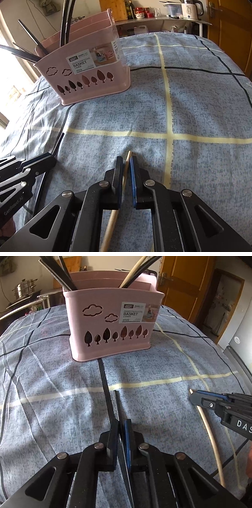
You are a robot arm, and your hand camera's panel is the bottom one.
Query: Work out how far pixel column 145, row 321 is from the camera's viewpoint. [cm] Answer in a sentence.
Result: Pixel column 145, row 321 appears at a camera distance of 17.5 centimetres.
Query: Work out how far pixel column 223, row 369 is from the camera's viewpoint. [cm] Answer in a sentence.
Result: Pixel column 223, row 369 appears at a camera distance of 22.8 centimetres.
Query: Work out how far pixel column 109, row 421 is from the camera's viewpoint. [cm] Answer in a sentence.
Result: Pixel column 109, row 421 appears at a camera distance of 12.4 centimetres.
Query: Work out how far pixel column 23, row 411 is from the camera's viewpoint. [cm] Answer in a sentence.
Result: Pixel column 23, row 411 appears at a camera distance of 10.8 centimetres.
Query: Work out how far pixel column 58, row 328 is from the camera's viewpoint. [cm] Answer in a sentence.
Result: Pixel column 58, row 328 appears at a camera distance of 23.5 centimetres.
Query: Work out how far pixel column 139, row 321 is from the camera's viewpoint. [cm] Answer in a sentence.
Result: Pixel column 139, row 321 appears at a camera distance of 17.0 centimetres.
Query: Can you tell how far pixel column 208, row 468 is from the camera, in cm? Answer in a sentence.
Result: The z-distance from the camera to pixel column 208, row 468 is 9.4 centimetres.
